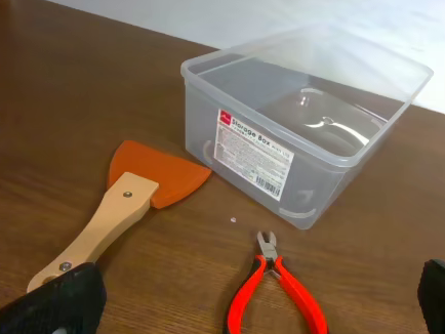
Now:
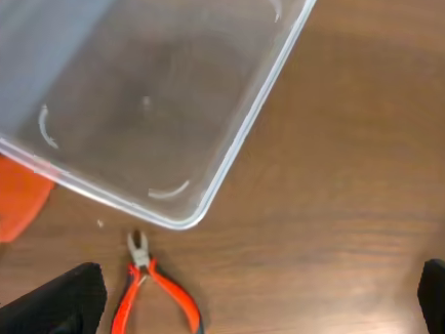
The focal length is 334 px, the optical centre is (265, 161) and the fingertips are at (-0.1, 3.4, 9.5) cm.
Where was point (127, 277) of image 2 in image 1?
[252, 266]
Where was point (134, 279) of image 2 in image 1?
[261, 266]
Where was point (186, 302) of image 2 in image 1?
[313, 307]
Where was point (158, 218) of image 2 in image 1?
[321, 154]
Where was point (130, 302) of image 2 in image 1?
[253, 287]
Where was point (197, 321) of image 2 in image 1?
[325, 330]
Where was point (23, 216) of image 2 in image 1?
[178, 188]
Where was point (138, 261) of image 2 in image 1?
[266, 253]
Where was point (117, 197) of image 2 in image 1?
[292, 132]
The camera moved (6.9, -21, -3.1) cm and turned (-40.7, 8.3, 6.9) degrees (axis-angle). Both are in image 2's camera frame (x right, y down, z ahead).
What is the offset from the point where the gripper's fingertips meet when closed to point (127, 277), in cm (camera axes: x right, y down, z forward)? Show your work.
Same point in image 1: (252, 266)
Lens distortion: small
Without the rotation = (252, 266) rotated by (40.7, -8.3, -6.9) degrees = (198, 22)
Disparity in y = 22 − 277 = -255 px
Pixels from centre = 22 − 161 = -139 px
Depth = (focal length × move down − pixels from centre × move ahead) / disparity = (334 × (-21) − (-139) × (-3.1)) / (-255) = (-7014 − 430.9) / (-255) = -7444.9 / (-255) = 29.2 cm
Right of the camera = (x − centre x) × depth / focal length = (127 − 265) × 29.2 / 334 = -12.1 cm
Down from the camera = (y − centre y) × depth / focal length = (277 − 161) × 29.2 / 334 = 10.1 cm
Offset = (right, down, depth) − fingertips = (-12.1, 10.1, 29.2) − (-0.1, 3.4, 9.5) = (-12.0, 6.7, 19.7) cm
Would the fingertips close on that exact spot? no
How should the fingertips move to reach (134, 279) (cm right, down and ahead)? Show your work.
Same point in image 1: (261, 266)
Lens distortion: small
Without the rotation = (261, 266) rotated by (40.7, -8.3, -6.9) degrees = (207, 20)
Disparity in y = 20 − 279 = -259 px
Pixels from centre = 20 − 161 = -141 px
Depth = (focal length × move down − pixels from centre × move ahead) / disparity = (334 × (-21) − (-141) × (-3.1)) / (-259) = (-7014 − 437.1) / (-259) = -7451.1 / (-259) = 28.8 cm
Right of the camera = (x − centre x) × depth / focal length = (134 − 265) × 28.8 / 334 = -11.3 cm
Down from the camera = (y − centre y) × depth / focal length = (279 − 161) × 28.8 / 334 = 10.2 cm
Offset = (right, down, depth) − fingertips = (-11.3, 10.2, 28.8) − (-0.1, 3.4, 9.5) = (-11.2, 6.8, 19.3) cm
Would the fingertips close on that exact spot? no
